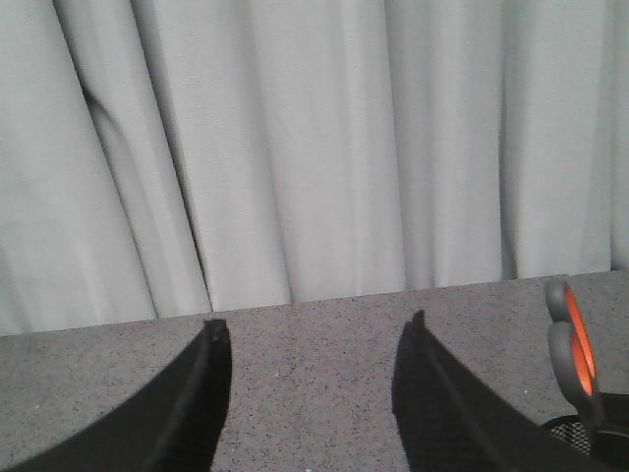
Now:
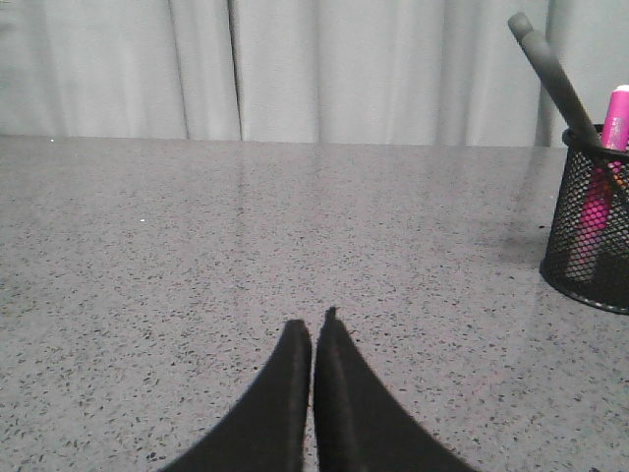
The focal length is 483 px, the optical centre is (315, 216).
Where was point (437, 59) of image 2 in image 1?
[397, 214]
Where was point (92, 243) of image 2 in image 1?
out of view
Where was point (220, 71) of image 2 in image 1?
[182, 255]
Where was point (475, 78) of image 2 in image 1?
[436, 223]
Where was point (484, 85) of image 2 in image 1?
[446, 230]
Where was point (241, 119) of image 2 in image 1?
[209, 291]
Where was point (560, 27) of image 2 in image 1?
[513, 165]
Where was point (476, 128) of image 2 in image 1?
[444, 267]
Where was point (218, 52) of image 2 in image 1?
[177, 240]
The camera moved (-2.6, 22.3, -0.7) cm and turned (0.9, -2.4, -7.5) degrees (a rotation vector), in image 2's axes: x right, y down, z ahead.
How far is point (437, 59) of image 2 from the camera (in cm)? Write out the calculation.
Same point in image 1: (397, 214)
Lens distortion: small
Corrected for the turn = (397, 214) rotated by (-0.9, 2.4, 7.5) degrees = (417, 234)
Disparity in y = 234 - 59 = 175 px
Pixels from centre = 234 - 216 = 18 px
Depth = (focal length × move down - pixels from centre × move ahead) / disparity = (483 × 22.3 - 18 × (-0.7)) / 175 = (10770.9 - (-12.6)) / 175 = 10783.5 / 175 = 61.6 cm
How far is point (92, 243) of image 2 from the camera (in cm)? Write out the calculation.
Same point in image 1: out of view, so can't triangulate
Depth by eye ≈ 36.6 cm
